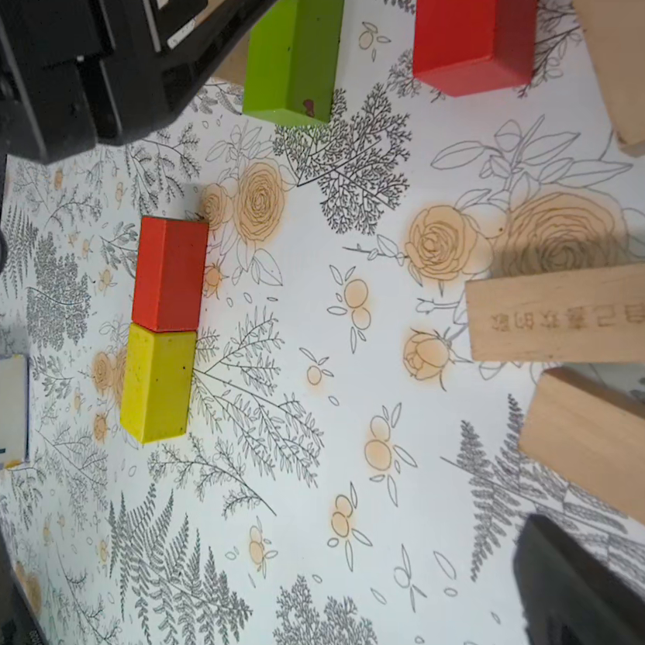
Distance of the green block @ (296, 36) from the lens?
22 cm
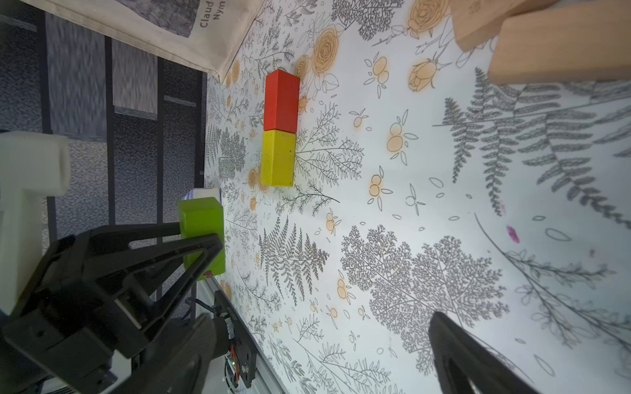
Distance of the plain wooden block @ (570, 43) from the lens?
9 cm
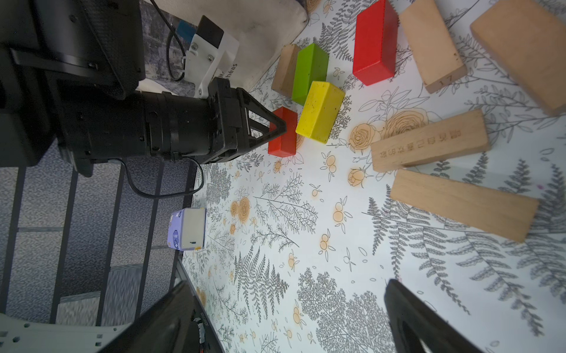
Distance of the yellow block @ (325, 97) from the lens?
22 cm
